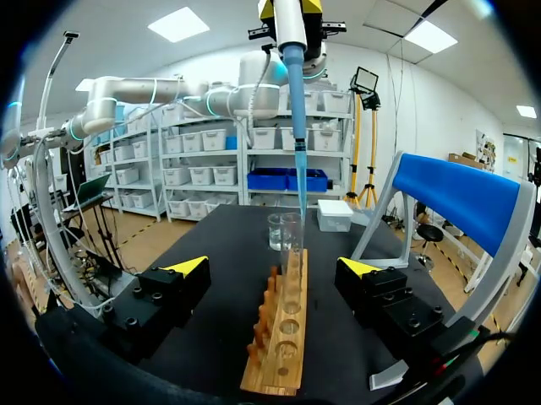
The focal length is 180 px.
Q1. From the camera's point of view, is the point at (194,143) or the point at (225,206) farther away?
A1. the point at (194,143)

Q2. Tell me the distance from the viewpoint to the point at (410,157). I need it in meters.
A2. 0.24 m

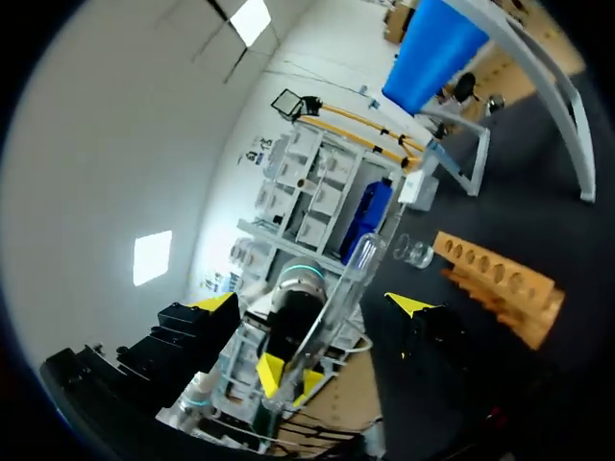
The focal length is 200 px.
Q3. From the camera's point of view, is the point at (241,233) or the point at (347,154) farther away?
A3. the point at (241,233)

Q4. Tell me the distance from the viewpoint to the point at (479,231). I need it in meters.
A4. 0.28 m

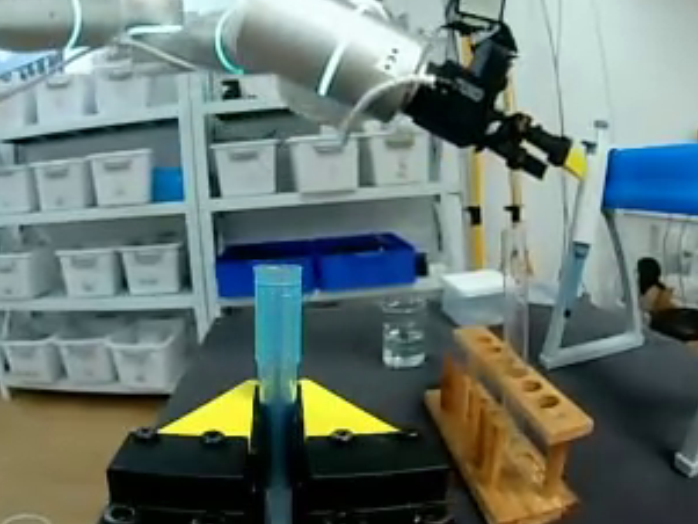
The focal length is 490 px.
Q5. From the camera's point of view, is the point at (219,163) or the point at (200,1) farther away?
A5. the point at (200,1)

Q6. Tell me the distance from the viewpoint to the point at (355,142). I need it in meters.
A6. 2.00 m

